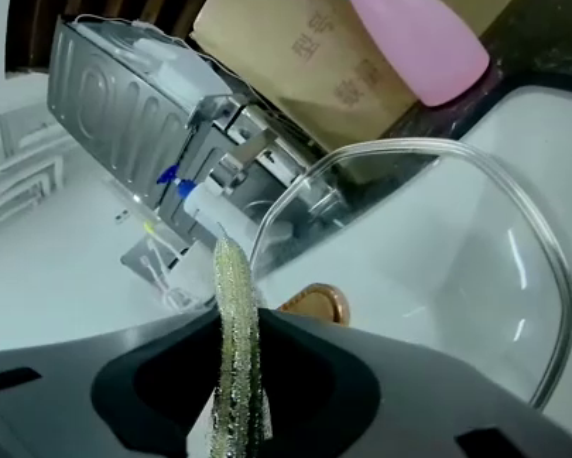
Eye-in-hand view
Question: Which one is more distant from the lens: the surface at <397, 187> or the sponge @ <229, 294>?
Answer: surface at <397, 187>

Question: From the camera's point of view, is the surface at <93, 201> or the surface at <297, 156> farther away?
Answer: surface at <93, 201>

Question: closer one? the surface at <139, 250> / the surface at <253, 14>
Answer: surface at <253, 14>

